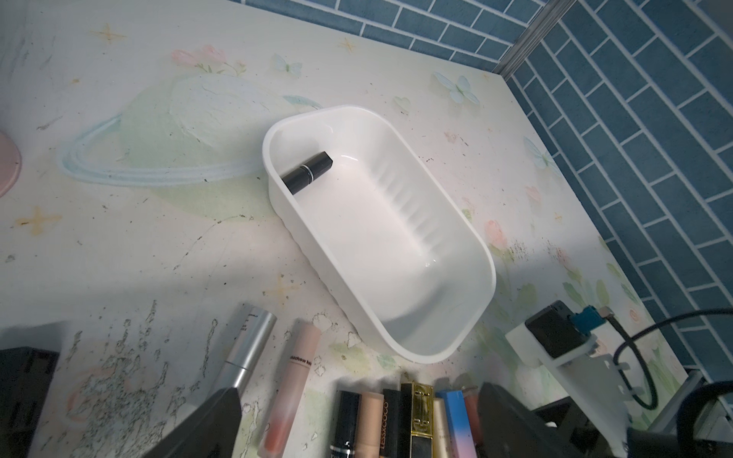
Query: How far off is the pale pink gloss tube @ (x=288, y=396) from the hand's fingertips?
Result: approximately 136mm
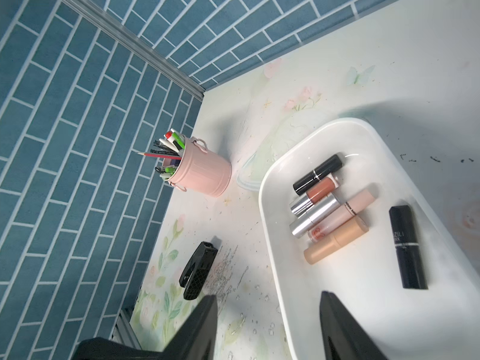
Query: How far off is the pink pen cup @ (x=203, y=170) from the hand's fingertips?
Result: approximately 353mm
